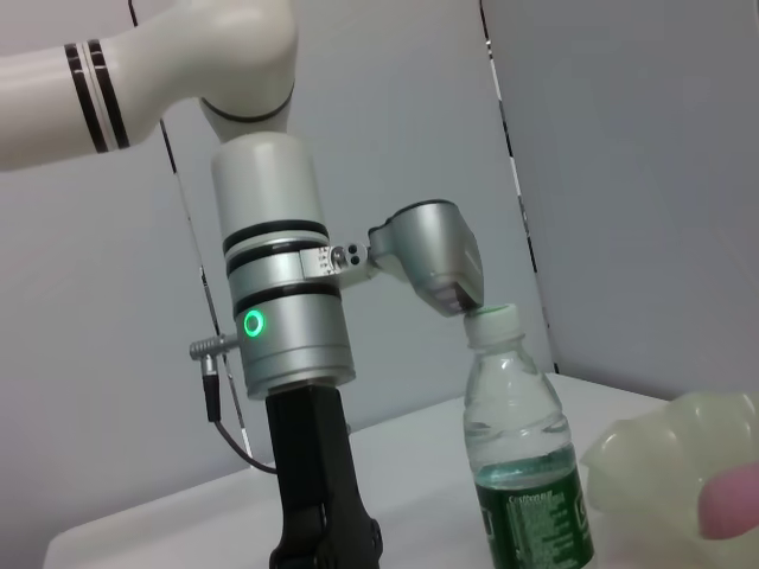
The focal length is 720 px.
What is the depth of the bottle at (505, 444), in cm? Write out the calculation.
Real size ≈ 5.8 cm
Endpoints: (467, 453), (569, 431)
Apparent size = sqrt((569 - 467)^2 + (453 - 431)^2) = 104 px
Distance = focal length * real size / apparent size = 720 * 5.8 / 104 = 40.2 cm
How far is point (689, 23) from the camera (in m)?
0.588
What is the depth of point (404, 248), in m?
0.377
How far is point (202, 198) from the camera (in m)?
0.797
